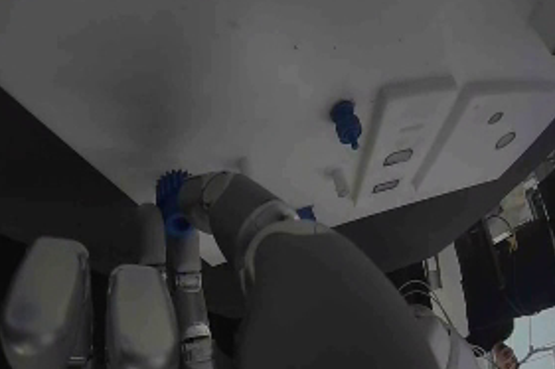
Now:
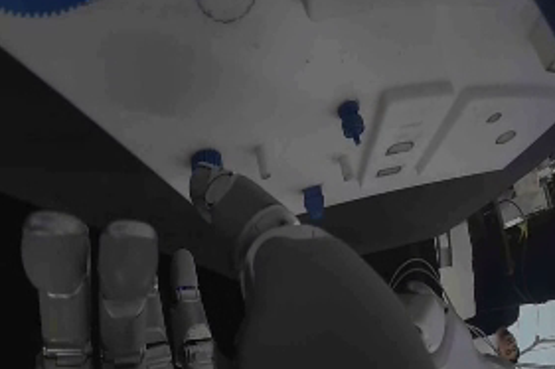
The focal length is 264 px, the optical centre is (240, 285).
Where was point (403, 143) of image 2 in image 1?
[402, 150]
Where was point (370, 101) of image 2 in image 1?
[367, 100]
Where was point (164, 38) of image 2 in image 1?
[125, 18]
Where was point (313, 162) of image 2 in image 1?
[303, 177]
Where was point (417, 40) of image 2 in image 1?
[418, 23]
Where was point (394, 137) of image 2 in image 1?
[392, 143]
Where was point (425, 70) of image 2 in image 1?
[426, 60]
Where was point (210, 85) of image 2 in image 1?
[182, 80]
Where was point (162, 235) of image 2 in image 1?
hidden
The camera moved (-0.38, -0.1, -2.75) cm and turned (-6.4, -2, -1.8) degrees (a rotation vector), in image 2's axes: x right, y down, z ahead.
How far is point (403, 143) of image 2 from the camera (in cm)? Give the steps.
In image 1: (402, 150)
Lens distortion: too large to triangulate
Depth by eye ≈ 17.4 cm
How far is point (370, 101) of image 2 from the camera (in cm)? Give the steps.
In image 1: (367, 100)
Lens distortion: too large to triangulate
Depth by eye ≈ 14.2 cm
